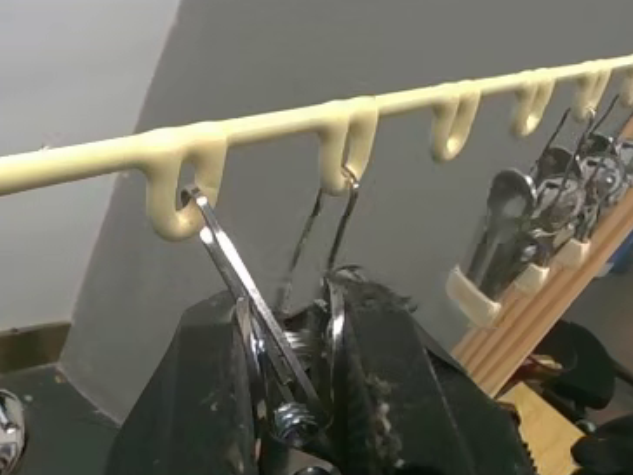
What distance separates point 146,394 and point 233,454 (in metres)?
0.02

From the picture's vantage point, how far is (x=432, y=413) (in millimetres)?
72

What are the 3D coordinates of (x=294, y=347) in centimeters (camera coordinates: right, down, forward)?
(-0.3, 1.6, 9.7)

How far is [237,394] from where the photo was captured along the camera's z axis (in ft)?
0.25

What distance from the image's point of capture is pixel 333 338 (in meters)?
0.09

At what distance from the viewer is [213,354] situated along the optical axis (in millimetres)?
83

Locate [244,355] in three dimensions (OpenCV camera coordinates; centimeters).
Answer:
(-0.9, 1.5, 8.7)

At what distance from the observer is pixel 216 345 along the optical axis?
85mm

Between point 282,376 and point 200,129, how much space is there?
0.04m

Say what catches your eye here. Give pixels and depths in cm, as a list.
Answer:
- clip (272,376): 9.2 cm

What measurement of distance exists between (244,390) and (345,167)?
0.07 meters

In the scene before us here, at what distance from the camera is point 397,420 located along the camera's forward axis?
0.234ft

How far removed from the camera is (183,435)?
7.0 centimetres

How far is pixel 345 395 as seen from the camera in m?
0.08
